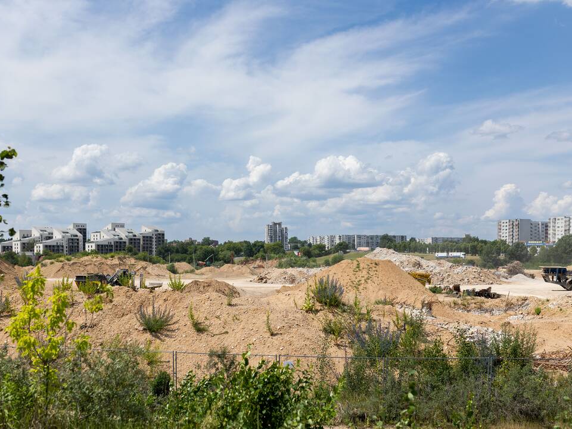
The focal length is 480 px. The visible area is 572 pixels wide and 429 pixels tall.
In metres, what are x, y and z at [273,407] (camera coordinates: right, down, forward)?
(-0.15, 2.30, 5.74)

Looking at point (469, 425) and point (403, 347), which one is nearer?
point (469, 425)

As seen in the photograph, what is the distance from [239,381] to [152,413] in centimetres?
209

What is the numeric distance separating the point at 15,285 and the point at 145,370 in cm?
1825

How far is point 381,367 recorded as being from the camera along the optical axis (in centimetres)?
1084

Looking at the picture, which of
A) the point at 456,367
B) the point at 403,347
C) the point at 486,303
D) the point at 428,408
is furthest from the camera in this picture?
the point at 486,303

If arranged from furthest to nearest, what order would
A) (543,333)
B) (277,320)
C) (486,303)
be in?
(486,303) > (543,333) > (277,320)

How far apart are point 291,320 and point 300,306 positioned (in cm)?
261

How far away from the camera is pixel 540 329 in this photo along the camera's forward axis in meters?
19.1

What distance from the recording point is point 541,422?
8763mm

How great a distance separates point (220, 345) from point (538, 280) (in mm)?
49598

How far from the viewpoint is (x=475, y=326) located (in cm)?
1894

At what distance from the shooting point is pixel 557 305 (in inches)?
1072

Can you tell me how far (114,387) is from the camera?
6586 millimetres

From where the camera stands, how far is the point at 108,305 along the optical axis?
16706 millimetres

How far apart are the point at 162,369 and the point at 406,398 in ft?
33.0

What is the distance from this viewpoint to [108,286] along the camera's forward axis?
781 centimetres

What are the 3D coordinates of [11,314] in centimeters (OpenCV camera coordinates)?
(-912, 333, 1594)

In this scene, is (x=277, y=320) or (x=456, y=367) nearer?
(x=456, y=367)

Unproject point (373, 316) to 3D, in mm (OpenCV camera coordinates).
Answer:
(2985, 3505, 16591)

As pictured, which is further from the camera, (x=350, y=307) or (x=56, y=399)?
(x=350, y=307)

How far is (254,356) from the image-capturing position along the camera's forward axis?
12.8 metres

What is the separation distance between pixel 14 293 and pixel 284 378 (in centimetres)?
1684
